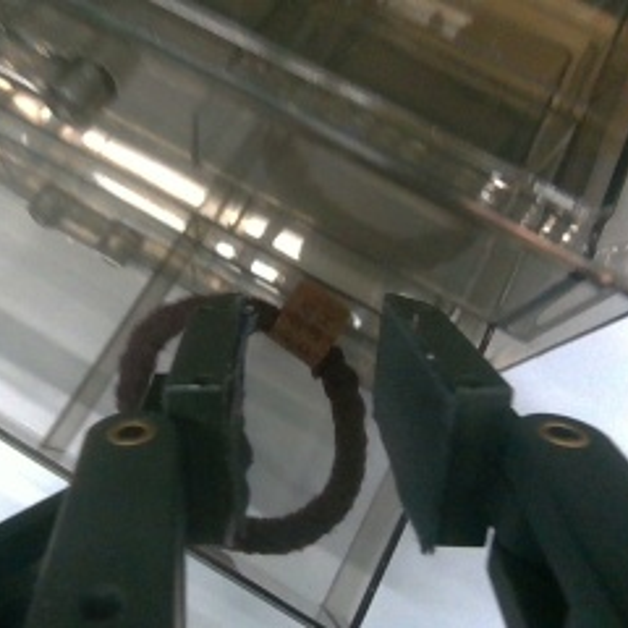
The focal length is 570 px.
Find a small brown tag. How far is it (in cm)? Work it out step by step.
Position in the image: (312, 320)
Edge pixels: (290, 348), (331, 294)
Size in pixels = √((331 − 290)² + (348 − 294)²) = 68 px
Physical size ≈ 1.4 cm
Depth = focal length × physical size / size in pixels = 570 × 1.4 / 68 = 11.7 cm
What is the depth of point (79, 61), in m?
0.110
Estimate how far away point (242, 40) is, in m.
0.097
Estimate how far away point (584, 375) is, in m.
0.194
